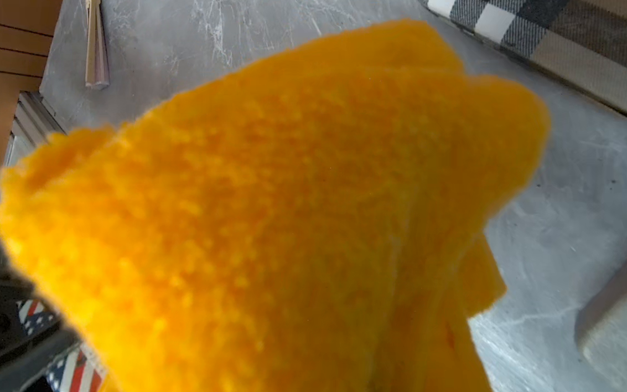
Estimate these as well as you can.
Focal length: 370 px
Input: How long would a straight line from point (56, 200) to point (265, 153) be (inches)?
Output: 1 in
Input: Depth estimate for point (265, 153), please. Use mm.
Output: 54 mm
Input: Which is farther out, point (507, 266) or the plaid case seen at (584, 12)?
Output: Point (507, 266)
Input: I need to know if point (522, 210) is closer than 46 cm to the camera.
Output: Yes
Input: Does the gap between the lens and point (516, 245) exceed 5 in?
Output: Yes
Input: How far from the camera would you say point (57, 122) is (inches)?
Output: 21 in
